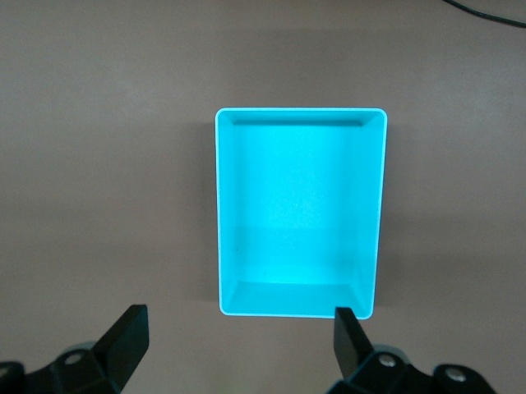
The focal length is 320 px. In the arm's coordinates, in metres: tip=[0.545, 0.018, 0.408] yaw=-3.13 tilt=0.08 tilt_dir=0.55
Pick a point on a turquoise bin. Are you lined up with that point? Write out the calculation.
Turquoise bin: at (300, 214)
Spot straight below the gripper: (271, 196)
Offset right in the image: about 0.051 m
Offset up in the image: about -0.034 m
Image right, in the arm's axes = (cos(yaw), sin(yaw)) = (cos(-3.13), sin(-3.13)) = (-1.000, -0.012)
Image up, in the arm's axes = (-sin(yaw), cos(yaw)) = (0.012, -1.000)
Move = offset right * image right + offset up * image up = 0.051 * (-1.000, -0.012) + (-0.034) * (0.012, -1.000) = (-0.051, 0.033) m
New position = tip + move = (0.545, 0.018) + (-0.051, 0.033) = (0.494, 0.051) m
Length of the move = sqrt((-0.051)^2 + 0.033^2) = 0.061 m
Lined up (within 0.02 m)? 0.061 >= 0.02, so no
